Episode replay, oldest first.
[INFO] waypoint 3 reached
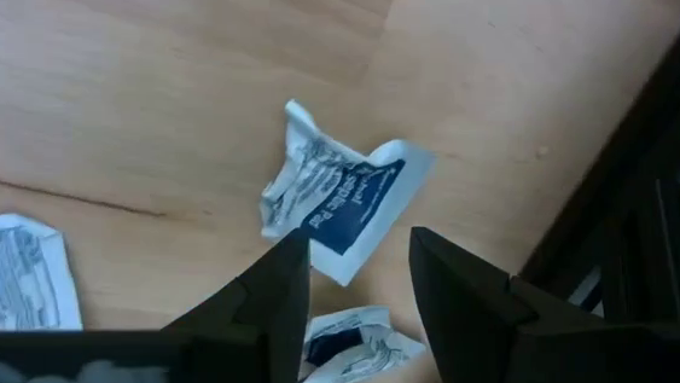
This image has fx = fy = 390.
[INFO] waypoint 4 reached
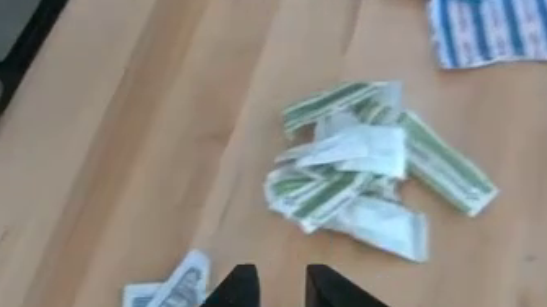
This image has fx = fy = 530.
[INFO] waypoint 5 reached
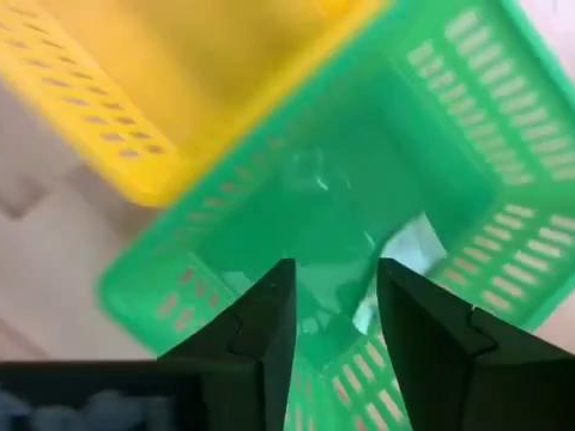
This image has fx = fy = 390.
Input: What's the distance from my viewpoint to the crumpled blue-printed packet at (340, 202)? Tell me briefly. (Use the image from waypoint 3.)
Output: 11.5 centimeters.
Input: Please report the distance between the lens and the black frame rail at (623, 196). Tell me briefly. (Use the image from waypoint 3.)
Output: Close to 11.9 centimeters.
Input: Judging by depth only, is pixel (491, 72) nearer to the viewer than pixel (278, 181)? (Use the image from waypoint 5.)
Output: yep
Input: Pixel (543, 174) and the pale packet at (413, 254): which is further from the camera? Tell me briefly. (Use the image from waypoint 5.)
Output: The pale packet at (413, 254) sits farther back.
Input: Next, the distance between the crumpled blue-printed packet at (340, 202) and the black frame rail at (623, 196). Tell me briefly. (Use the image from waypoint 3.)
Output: It comes to 8.6 centimeters.
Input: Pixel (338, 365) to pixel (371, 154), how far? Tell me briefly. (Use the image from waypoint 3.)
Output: Somewhere around 7.3 centimeters.
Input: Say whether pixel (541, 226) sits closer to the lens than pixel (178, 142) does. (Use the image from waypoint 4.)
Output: yep
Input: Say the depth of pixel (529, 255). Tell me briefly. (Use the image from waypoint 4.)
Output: It's 21.9 centimeters away.
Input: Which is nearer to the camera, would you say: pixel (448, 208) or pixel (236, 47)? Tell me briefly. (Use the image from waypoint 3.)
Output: Should be pixel (236, 47).
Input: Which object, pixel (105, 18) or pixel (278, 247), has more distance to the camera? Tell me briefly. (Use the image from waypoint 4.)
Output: Pixel (105, 18) is deeper.
